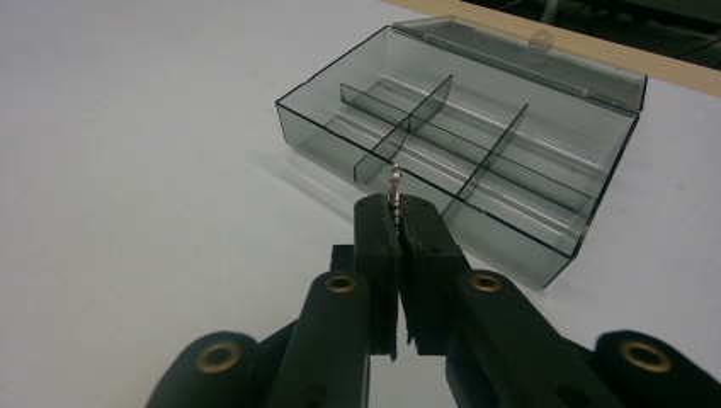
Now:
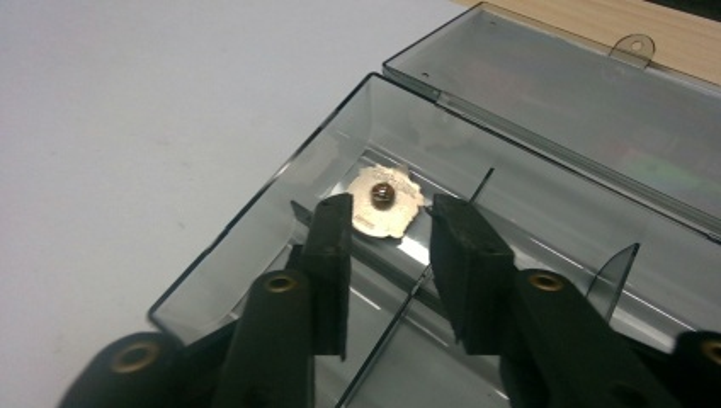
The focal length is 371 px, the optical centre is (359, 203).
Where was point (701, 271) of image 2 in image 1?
[559, 118]
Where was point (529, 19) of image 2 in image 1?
[482, 26]
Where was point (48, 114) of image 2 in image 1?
[183, 62]
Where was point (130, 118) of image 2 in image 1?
[235, 65]
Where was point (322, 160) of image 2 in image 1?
[359, 68]
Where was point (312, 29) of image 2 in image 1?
[347, 28]
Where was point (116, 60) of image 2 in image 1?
[223, 38]
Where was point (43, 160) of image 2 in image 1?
[183, 82]
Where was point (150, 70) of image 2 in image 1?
[245, 44]
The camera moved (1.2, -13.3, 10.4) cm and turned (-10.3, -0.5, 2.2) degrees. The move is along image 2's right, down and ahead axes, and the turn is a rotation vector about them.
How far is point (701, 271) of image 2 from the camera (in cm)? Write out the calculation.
Same point in image 1: (559, 118)
Lens distortion: small
Corrected for the turn = (559, 118) rotated by (10.3, 0.5, -2.2) degrees = (571, 35)
Parallax in y = 35 - 271 = -236 px
Pixels from centre = 35 - 203 = -168 px
Depth = (focal length * move down - pixels from centre * move ahead) / parallax = (371 * (-13.3) - (-168) * 10.4) / (-236) = (-4934.3 - (-1747.2)) / (-236) = -3187.1 / (-236) = 13.5 cm
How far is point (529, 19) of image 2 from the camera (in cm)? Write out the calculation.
Same point in image 1: (482, 26)
Lens distortion: small
Corrected for the turn = (482, 26) rotated by (10.3, 0.5, -2.2) degrees = (491, -71)
Parallax in y = -71 - 19 = -90 px
Pixels from centre = -71 - 203 = -274 px
Depth = (focal length * move down - pixels from centre * move ahead) / parallax = (371 * (-13.3) - (-274) * 10.4) / (-90) = (-4934.3 - (-2849.6)) / (-90) = -2084.7 / (-90) = 23.2 cm
